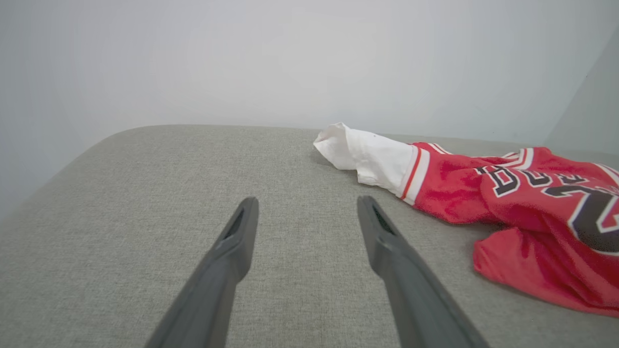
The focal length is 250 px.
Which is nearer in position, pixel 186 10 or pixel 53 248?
pixel 53 248

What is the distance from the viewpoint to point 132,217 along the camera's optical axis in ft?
0.810

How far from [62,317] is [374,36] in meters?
0.566

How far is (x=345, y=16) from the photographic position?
448 mm

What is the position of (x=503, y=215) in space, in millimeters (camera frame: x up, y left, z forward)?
(-38, -176, 223)

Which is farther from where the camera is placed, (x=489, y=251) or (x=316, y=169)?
(x=316, y=169)

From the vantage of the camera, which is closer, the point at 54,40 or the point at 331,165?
the point at 331,165

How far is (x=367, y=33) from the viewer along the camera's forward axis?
467 mm

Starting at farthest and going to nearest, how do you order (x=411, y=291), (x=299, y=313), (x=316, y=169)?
(x=316, y=169) → (x=299, y=313) → (x=411, y=291)

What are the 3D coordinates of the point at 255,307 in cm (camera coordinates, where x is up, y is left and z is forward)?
(-9.8, 4.0, 18.4)

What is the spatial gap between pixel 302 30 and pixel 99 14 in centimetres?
36.9

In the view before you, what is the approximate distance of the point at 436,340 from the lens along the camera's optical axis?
0.056 metres

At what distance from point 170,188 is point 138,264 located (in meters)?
0.099

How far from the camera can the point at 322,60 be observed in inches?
19.32

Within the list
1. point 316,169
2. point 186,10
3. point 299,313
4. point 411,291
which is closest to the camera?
point 411,291

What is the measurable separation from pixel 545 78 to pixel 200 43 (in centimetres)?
76.1

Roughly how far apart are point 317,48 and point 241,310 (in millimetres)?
457

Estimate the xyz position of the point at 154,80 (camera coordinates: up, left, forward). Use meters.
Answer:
(0.190, 0.316, 0.495)

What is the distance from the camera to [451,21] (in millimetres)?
467

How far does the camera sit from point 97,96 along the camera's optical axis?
509mm

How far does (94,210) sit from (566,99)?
3.117 ft

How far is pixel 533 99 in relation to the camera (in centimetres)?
57.9

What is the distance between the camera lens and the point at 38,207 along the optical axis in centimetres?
26.1
